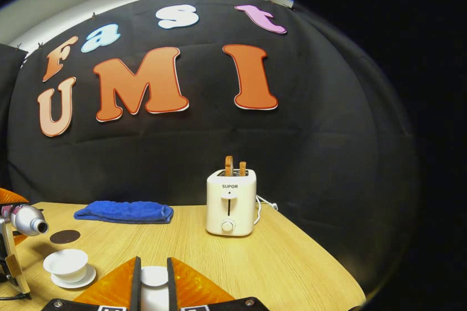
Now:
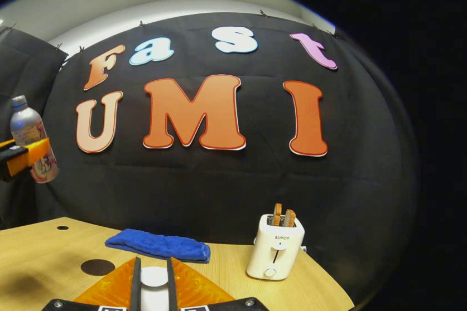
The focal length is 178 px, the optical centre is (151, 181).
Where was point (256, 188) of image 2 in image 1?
[207, 146]
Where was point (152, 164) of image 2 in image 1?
[108, 136]
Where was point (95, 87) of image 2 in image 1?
[52, 77]
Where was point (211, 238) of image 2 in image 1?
[175, 201]
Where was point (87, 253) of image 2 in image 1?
[57, 227]
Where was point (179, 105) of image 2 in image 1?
[125, 79]
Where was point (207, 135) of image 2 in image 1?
[152, 101]
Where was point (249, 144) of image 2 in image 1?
[192, 103]
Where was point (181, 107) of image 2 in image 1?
[126, 81]
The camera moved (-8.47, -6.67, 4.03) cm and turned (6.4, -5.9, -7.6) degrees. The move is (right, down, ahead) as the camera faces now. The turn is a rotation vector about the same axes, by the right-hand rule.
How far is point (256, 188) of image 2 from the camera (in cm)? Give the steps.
In image 1: (207, 146)
Lens distortion: too large to triangulate
Depth: about 49.8 cm
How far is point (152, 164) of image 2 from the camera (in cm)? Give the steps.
In image 1: (108, 136)
Lens distortion: too large to triangulate
Depth: about 65.7 cm
